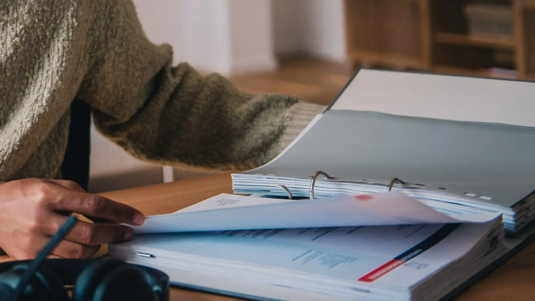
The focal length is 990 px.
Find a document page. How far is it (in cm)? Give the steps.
Pixel: (321, 252)
Edges: (121, 246), (490, 230)
Apparent size = sqrt((490 - 121)**2 + (246 - 230)**2) = 369 px
Actual size ~ 27.4 cm
Depth = focal length * actual size / apparent size = 990 * 27.4 / 369 = 73.5 cm
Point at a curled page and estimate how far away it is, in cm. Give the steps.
Pixel: (302, 213)
Edges: (133, 229), (497, 213)
Apparent size = sqrt((497 - 133)**2 + (229 - 213)**2) = 364 px
Actual size ~ 26.6 cm
Depth = focal length * actual size / apparent size = 990 * 26.6 / 364 = 72.3 cm
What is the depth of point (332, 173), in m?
0.870
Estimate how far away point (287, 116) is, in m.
1.080
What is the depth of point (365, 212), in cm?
70.0
